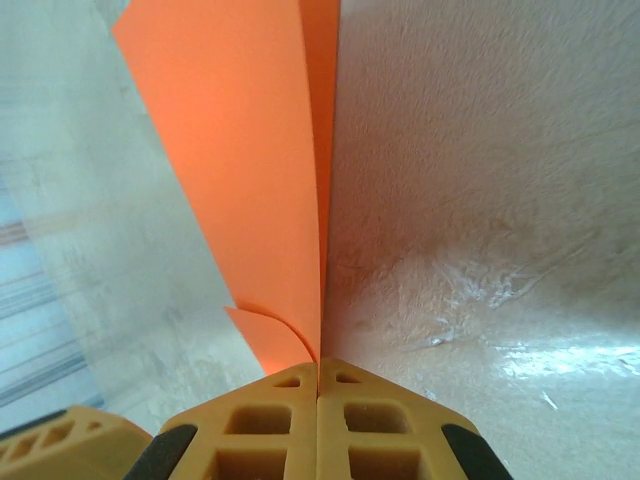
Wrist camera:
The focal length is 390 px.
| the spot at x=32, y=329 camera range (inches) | 22.2 |
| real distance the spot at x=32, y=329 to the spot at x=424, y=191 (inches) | 25.6 |
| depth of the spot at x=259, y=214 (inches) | 6.3 |
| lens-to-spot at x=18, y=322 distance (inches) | 21.9 |
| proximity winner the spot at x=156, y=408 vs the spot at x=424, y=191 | spot at x=424, y=191 |
